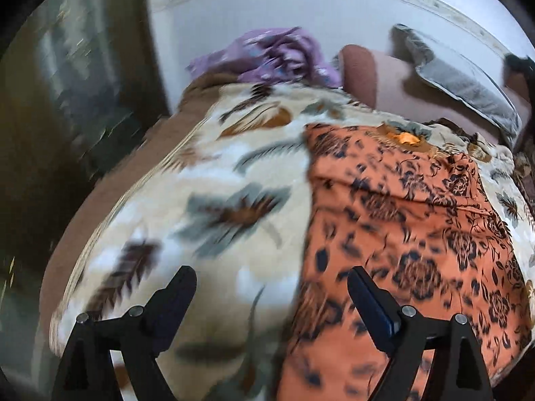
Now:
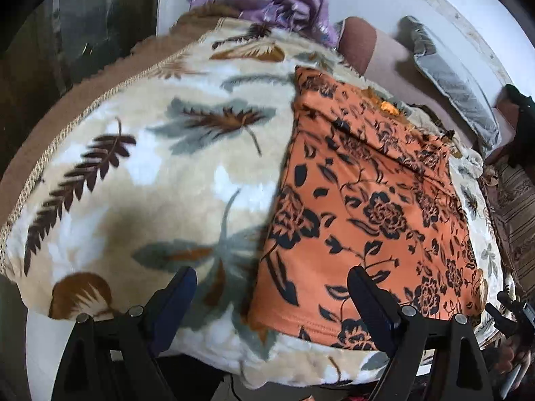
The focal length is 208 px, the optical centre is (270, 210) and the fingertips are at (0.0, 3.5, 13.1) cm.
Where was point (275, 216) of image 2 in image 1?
[298, 311]
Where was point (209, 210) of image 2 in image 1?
[236, 314]
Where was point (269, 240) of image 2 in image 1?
[292, 337]
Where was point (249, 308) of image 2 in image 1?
[277, 391]
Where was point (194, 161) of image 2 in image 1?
[217, 265]
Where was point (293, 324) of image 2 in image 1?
out of view
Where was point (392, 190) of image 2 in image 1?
[422, 245]
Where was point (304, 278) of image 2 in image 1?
[329, 364]
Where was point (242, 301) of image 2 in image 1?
[271, 386]
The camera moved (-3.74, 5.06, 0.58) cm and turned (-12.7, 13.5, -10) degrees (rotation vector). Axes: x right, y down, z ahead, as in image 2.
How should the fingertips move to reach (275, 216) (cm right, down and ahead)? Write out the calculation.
In image 1: (298, 311)
Lens distortion: too large to triangulate
Depth by eye ≈ 19.8 cm
Right of the camera = (x − centre x) × depth / focal length = (275 − 270) × 19.8 / 208 = 0.5 cm
Down from the camera = (y − centre y) × depth / focal length = (216 − 210) × 19.8 / 208 = 0.6 cm
From the fingertips = (right, down, depth) − fingertips = (0.5, 0.6, 19.8) − (0.0, 3.5, 13.1) = (0.5, -2.9, 6.7) cm
Would the fingertips close on that exact spot? no
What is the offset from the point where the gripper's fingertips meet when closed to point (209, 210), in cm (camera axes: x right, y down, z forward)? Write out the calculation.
In image 1: (236, 314)
Lens distortion: too large to triangulate
Depth by eye ≈ 19.3 cm
Right of the camera = (x − centre x) × depth / focal length = (209 − 270) × 19.3 / 208 = -5.7 cm
Down from the camera = (y − centre y) × depth / focal length = (210 − 210) × 19.3 / 208 = 0.0 cm
From the fingertips = (right, down, depth) − fingertips = (-5.7, 0.0, 19.3) − (0.0, 3.5, 13.1) = (-5.7, -3.5, 6.2) cm
Would the fingertips close on that exact spot? no
